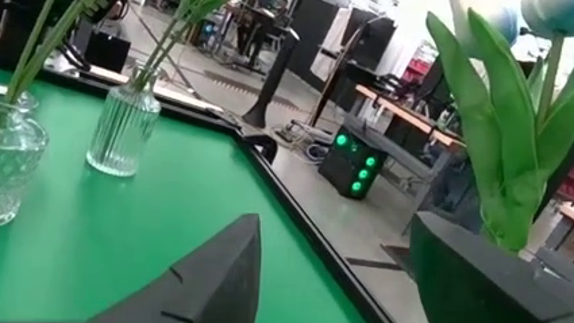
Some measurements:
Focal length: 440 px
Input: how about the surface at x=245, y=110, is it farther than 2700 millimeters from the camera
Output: Yes
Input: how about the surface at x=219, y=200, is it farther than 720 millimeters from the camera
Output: No
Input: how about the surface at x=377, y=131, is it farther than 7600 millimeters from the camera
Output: No
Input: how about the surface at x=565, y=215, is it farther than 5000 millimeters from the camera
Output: No
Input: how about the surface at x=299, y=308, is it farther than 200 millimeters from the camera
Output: Yes
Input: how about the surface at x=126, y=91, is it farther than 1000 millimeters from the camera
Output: No
